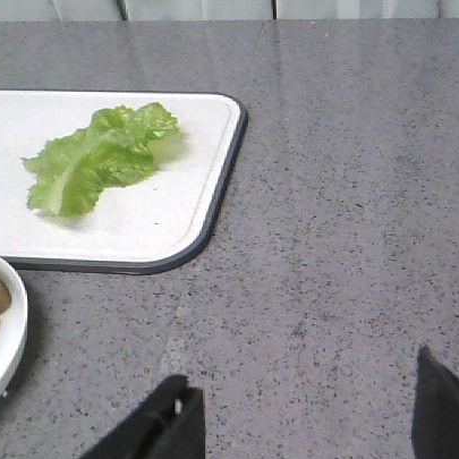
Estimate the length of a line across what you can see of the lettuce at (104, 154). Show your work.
True size ≈ 14.3 cm
Endpoints: (27, 201), (171, 114)
Size in the image = √((171 − 27)² + (201 − 114)²) = 168 px
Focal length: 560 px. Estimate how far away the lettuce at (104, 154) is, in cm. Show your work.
Distance = focal length × true size / size in the image = 560 × 14.3 / 168 = 47.7 cm
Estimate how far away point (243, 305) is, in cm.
37.8
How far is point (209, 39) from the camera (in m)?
0.672
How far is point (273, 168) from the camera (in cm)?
48.5
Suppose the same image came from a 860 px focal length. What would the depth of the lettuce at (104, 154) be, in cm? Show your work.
Distance = focal length × true size / size in the image = 860 × 14.3 / 168 = 73.2 cm
